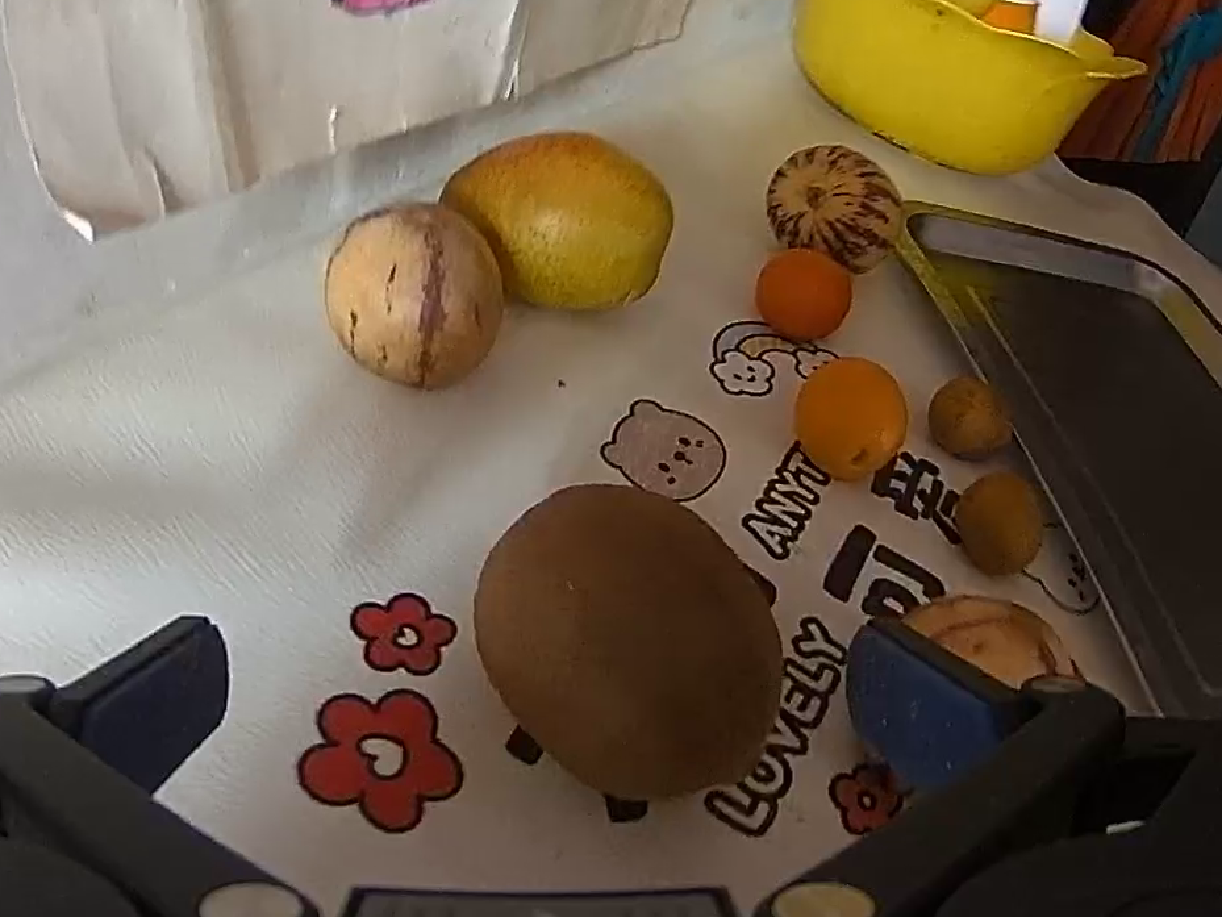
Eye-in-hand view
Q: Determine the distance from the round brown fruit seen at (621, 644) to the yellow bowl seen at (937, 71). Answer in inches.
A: 15
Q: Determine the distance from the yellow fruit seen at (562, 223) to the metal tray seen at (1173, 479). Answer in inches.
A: 10
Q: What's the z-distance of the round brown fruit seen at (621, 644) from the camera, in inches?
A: 6
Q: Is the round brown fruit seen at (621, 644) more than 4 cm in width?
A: Yes.
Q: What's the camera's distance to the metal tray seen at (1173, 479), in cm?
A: 32
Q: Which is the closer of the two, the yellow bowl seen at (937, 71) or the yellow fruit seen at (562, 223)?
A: yellow fruit
